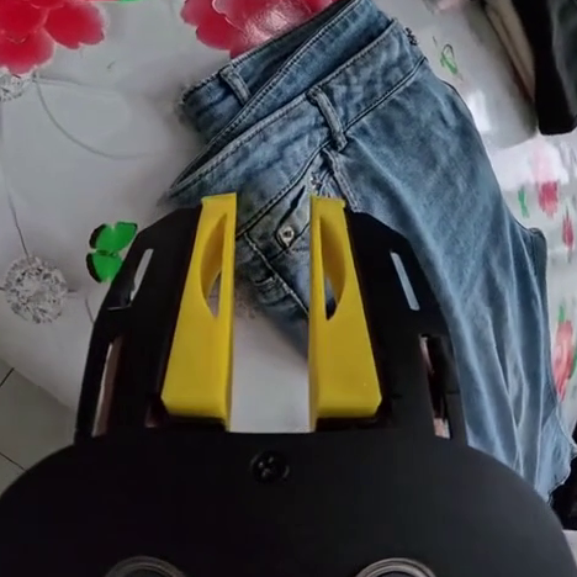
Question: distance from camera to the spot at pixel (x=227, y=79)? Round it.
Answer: 18 cm

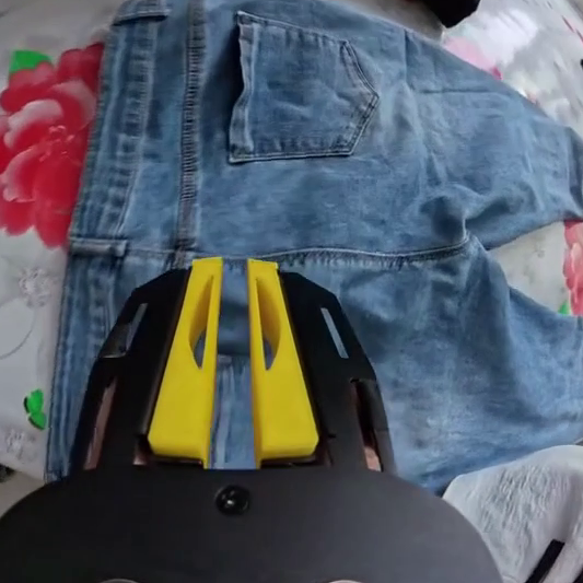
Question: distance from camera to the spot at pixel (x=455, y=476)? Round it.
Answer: 32 cm

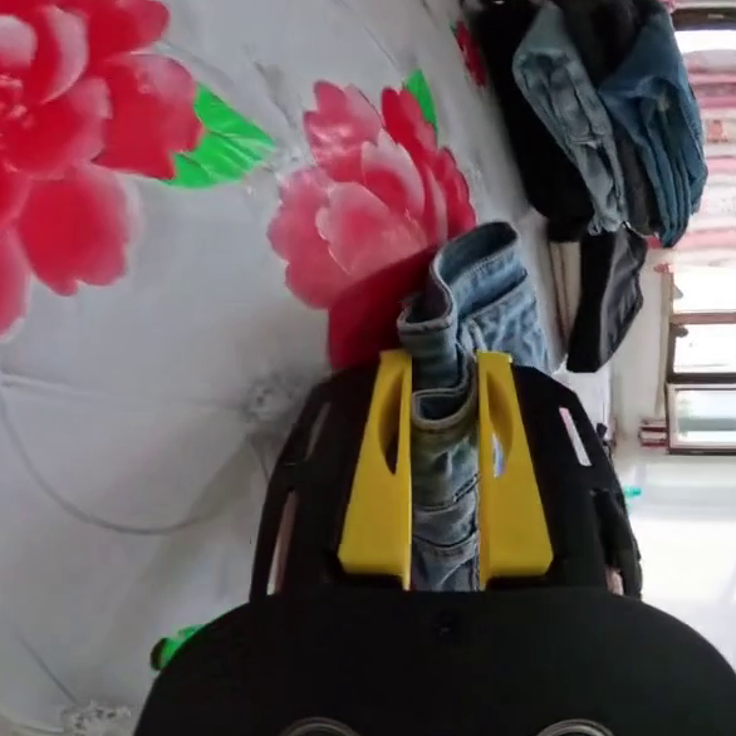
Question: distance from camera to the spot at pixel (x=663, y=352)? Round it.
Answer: 175 cm

